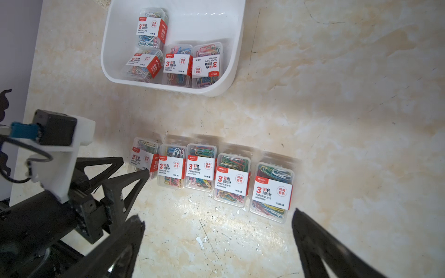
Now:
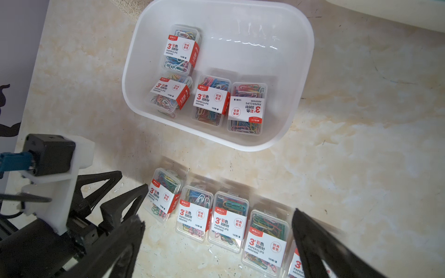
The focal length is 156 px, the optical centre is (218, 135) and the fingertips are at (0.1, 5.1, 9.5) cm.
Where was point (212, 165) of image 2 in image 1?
[186, 125]
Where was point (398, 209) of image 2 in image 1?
[341, 131]
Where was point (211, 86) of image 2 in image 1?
[176, 53]
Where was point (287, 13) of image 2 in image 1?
out of view
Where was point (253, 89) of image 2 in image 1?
[211, 49]
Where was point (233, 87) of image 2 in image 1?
[195, 51]
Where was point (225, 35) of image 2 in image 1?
[187, 10]
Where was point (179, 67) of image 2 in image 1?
[150, 43]
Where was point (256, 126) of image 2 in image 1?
[216, 79]
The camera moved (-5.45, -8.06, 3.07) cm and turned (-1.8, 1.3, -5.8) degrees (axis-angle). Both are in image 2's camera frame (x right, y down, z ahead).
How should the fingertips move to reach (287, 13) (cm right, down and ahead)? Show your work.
In image 1: out of view, so can't triangulate
Depth ≈ 18.7 cm
Right of the camera ≈ 8.3 cm
Down from the camera ≈ -13.7 cm
From the fingertips = (right, down, depth) - fingertips = (8.3, -13.7, 18.7) - (0.1, 5.1, 9.5) = (8.2, -18.8, 9.2) cm
Would closing now pinch that exact spot? no
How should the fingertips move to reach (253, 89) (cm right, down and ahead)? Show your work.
In image 1: (211, 49)
Lens distortion: small, but non-square pixels can throw off triangulation
Depth ≈ 22.7 cm
Right of the camera ≈ 5.1 cm
Down from the camera ≈ -6.3 cm
From the fingertips = (right, down, depth) - fingertips = (5.1, -6.3, 22.7) - (0.1, 5.1, 9.5) = (5.0, -11.4, 13.2) cm
Would closing now pinch that exact spot? no
